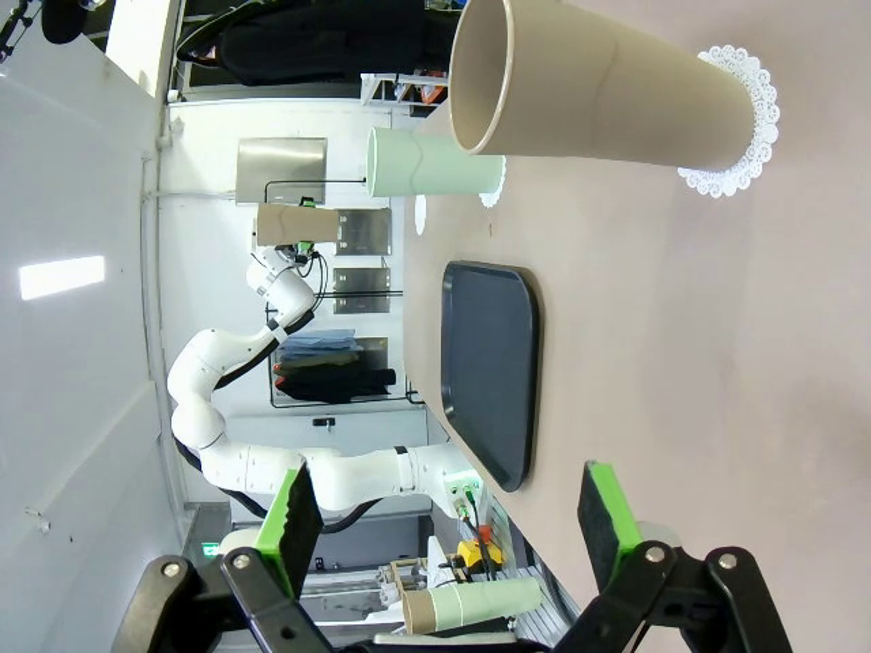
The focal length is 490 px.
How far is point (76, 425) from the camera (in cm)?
234.3
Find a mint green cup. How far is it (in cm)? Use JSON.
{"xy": [429, 161], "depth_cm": 54.9}
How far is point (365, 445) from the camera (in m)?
4.565
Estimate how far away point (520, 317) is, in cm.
54.0
